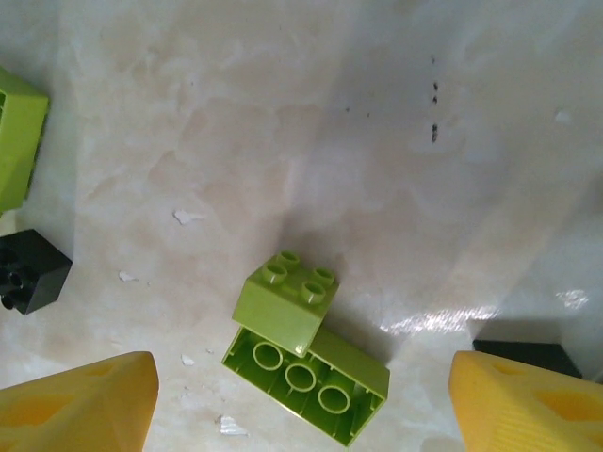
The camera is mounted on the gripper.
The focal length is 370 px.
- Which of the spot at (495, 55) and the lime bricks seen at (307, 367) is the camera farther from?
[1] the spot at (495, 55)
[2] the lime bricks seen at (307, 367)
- 2
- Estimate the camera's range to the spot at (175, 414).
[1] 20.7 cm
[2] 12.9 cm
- 1
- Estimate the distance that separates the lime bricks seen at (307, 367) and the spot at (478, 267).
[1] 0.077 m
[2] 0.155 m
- 1
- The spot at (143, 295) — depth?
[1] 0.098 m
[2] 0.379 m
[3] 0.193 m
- 3
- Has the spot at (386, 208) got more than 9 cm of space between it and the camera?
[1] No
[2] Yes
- 2
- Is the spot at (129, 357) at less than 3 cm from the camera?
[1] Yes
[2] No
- 2
